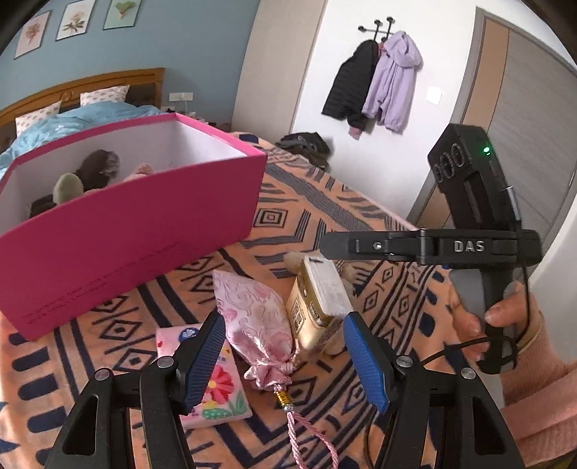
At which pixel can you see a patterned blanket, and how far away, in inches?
(359, 217), 15.6 in

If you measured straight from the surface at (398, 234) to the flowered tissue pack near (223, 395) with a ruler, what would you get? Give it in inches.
Looks like 5.6 in.

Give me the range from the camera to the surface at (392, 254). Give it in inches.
Roughly 5.0 in from the viewpoint.

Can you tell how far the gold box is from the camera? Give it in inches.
That's 5.5 in.

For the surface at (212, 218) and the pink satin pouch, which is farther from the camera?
the surface at (212, 218)

